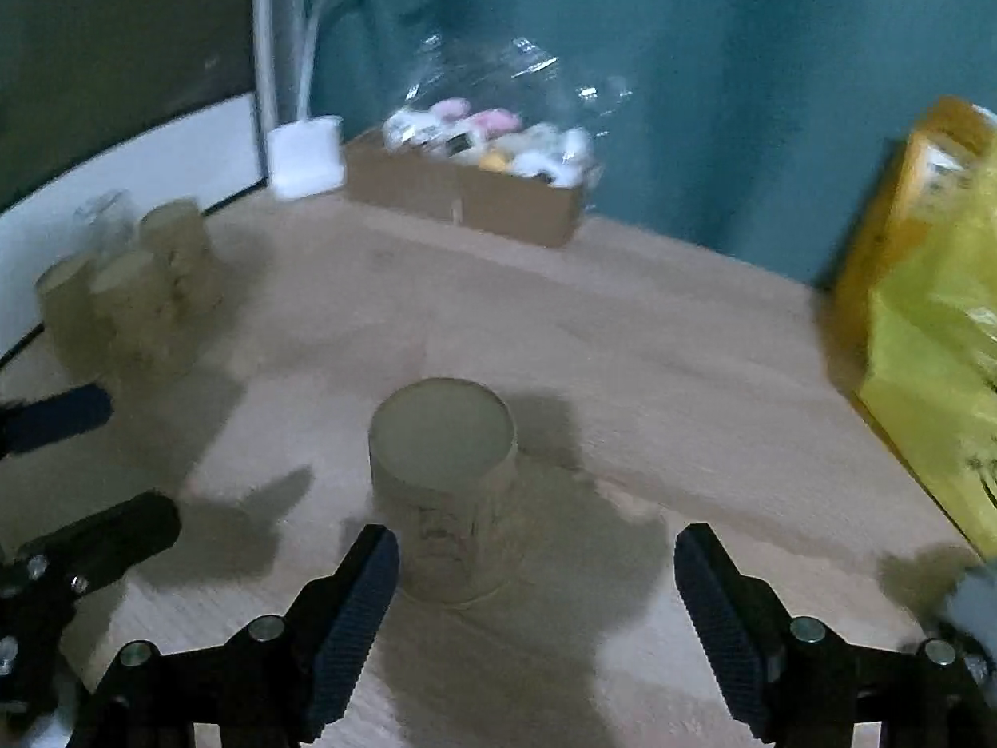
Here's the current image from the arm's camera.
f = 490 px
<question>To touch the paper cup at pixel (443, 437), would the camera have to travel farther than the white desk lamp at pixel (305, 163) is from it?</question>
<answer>no</answer>
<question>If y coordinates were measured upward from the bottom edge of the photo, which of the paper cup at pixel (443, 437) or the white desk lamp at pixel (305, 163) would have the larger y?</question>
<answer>the white desk lamp</answer>
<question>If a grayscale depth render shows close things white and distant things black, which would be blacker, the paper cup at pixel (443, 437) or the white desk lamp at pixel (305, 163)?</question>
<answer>the white desk lamp</answer>
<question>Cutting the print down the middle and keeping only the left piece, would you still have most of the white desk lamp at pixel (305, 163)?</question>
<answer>yes</answer>
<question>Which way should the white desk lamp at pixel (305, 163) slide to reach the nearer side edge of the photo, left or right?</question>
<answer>left</answer>
